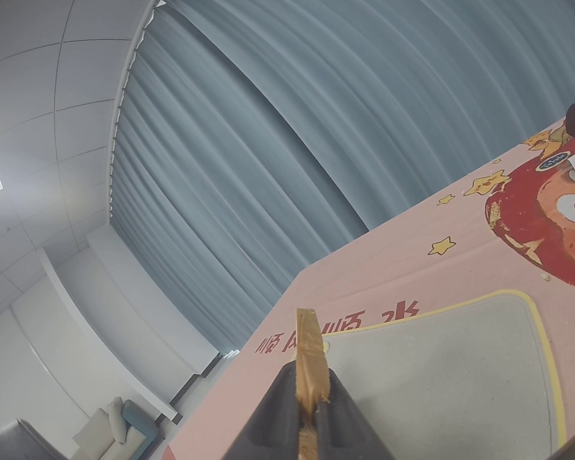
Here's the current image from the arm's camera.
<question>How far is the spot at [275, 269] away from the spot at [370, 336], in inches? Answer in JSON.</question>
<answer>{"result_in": 51.7}</answer>
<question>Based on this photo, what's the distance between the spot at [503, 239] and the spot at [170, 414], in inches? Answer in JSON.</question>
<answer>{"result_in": 132.3}</answer>
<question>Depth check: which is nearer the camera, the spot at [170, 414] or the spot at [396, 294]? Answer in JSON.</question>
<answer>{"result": "spot at [396, 294]"}</answer>
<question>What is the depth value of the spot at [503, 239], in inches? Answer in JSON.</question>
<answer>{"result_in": 5.7}</answer>
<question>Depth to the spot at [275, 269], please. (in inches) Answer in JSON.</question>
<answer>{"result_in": 57.9}</answer>
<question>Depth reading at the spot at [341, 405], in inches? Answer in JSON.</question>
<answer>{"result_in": 2.2}</answer>
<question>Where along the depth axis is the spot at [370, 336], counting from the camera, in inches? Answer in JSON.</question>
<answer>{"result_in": 7.1}</answer>
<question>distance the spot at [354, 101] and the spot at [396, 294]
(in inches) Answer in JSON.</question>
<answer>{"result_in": 36.1}</answer>
